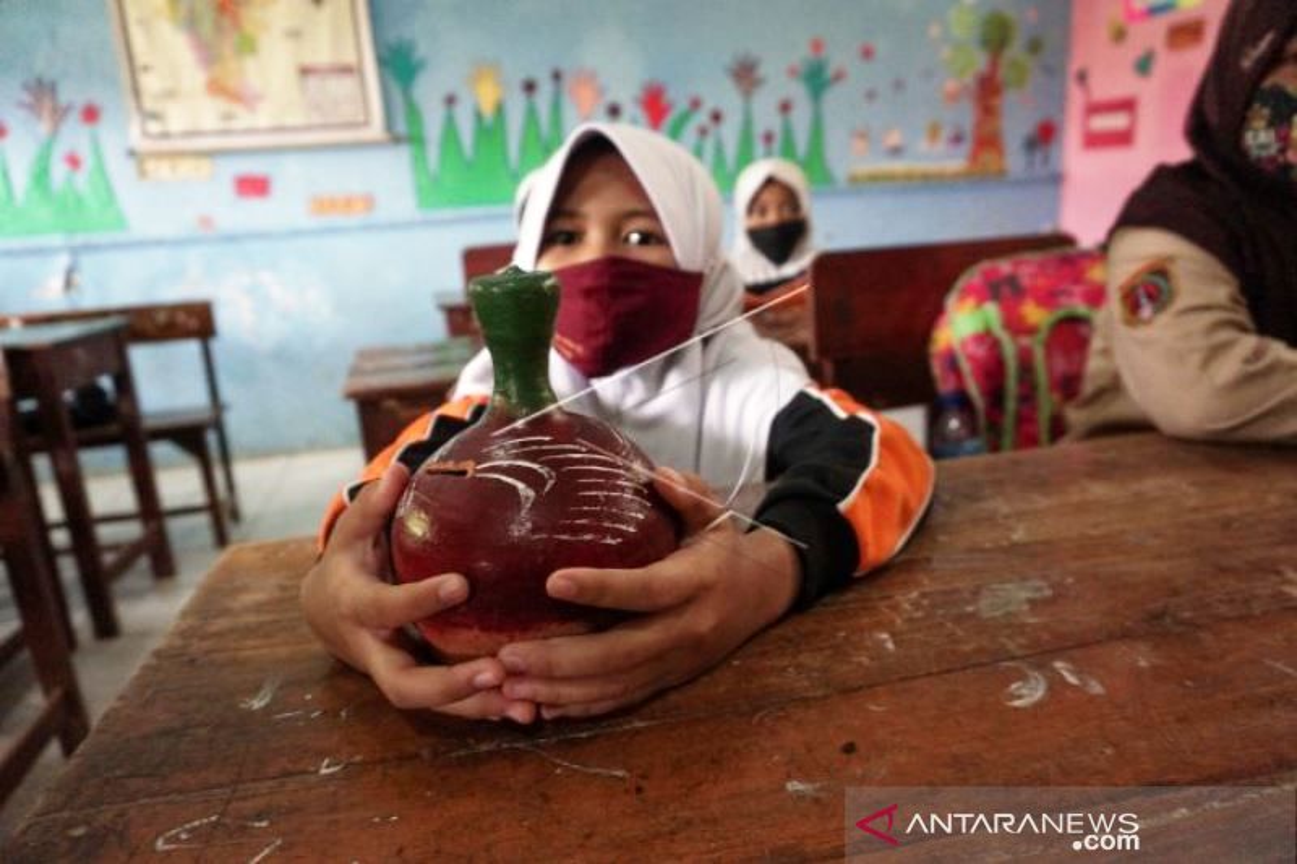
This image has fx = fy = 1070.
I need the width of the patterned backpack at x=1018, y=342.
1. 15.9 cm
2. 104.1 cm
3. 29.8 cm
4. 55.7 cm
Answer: 3. 29.8 cm
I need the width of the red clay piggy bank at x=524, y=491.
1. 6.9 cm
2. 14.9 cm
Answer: 2. 14.9 cm
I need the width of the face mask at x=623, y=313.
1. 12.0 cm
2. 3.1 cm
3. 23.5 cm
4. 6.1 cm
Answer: 1. 12.0 cm
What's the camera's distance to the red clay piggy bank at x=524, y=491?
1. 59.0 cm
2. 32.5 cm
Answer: 1. 59.0 cm
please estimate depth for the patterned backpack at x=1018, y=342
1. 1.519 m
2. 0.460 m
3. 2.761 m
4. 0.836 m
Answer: 1. 1.519 m
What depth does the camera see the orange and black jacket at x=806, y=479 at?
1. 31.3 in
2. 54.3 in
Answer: 1. 31.3 in
